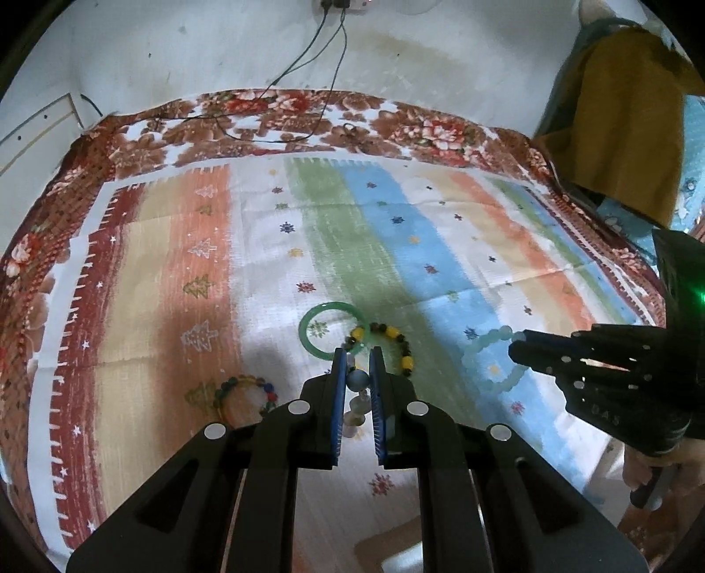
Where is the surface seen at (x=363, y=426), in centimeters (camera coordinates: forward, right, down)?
(23.4, 0.7, 12.7)

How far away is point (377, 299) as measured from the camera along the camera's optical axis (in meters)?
0.34

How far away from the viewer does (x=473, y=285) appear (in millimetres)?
393

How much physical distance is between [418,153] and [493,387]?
2.275 ft

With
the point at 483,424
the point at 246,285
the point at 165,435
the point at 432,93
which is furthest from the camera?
the point at 432,93

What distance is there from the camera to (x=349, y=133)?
2.267 feet

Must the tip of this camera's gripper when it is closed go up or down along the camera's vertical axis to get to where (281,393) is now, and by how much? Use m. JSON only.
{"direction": "down", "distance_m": 0.062}

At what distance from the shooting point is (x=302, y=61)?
0.66m

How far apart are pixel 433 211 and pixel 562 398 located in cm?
41.0

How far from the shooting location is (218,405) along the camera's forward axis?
0.699ft

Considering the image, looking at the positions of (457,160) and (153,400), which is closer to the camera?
(153,400)

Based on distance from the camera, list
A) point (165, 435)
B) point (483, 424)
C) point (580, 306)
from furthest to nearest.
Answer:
point (580, 306)
point (483, 424)
point (165, 435)

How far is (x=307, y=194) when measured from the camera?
1.485 feet

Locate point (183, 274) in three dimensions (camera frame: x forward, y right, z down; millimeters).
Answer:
(292, -219, -21)

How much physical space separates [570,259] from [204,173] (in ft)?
2.97

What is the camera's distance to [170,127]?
513 mm

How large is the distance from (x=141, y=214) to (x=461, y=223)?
60.3 centimetres

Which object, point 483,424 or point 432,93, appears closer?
point 483,424

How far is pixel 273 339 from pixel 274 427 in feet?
0.70

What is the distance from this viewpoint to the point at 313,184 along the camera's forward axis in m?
0.48

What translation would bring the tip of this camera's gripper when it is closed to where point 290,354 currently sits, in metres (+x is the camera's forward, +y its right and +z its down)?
(0.136, -0.067, 0.029)

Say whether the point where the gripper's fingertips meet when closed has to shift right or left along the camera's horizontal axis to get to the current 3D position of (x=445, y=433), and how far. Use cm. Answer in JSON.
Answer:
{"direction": "right", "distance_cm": 2.5}

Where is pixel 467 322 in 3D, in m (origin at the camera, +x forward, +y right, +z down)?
(0.345, 0.150, 0.042)

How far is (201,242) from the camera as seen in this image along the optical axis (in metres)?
0.33

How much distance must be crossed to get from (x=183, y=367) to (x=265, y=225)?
0.24 metres

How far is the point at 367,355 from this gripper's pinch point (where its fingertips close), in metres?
0.16
